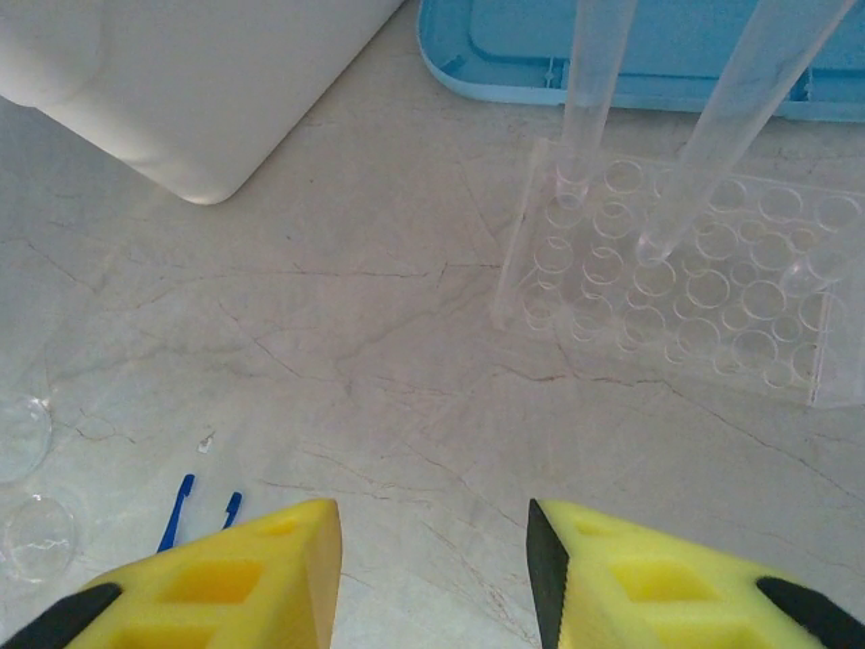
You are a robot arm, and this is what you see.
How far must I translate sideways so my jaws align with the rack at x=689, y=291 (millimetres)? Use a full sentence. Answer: To line the gripper up with the rack at x=689, y=291, it needs to move 109 mm right.
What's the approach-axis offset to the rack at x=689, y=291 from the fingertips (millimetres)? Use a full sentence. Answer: To be level with the rack at x=689, y=291, the gripper must still advance 139 mm.
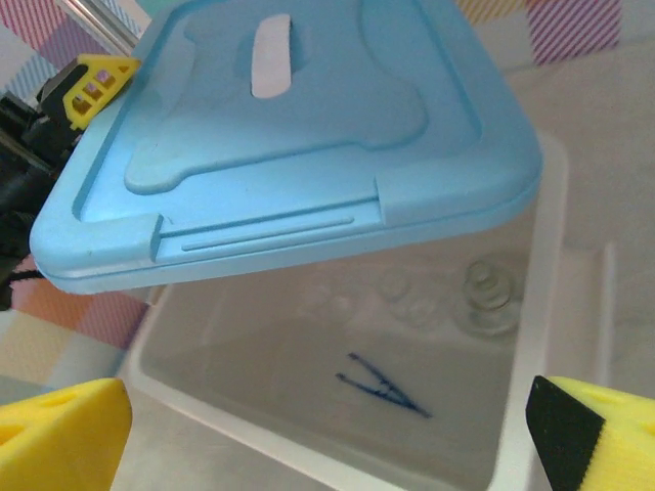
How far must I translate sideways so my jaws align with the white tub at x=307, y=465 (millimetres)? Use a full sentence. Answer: To line the gripper up with the white tub at x=307, y=465, it needs to move 10 mm left.
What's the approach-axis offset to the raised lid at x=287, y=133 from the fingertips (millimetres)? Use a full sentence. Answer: To be level with the raised lid at x=287, y=133, the gripper must still advance 140 mm.
